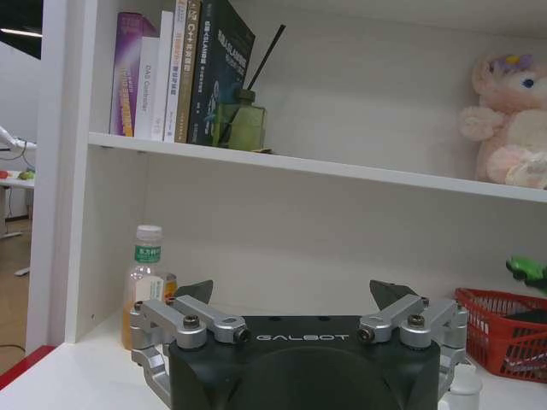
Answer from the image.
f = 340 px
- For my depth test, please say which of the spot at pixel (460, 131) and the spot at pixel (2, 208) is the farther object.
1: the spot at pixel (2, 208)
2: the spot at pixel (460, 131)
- 1: the spot at pixel (2, 208)
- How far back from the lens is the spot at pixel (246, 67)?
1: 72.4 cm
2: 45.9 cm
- 1: 72.4 cm
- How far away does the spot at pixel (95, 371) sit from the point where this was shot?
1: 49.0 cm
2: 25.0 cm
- 1: 49.0 cm
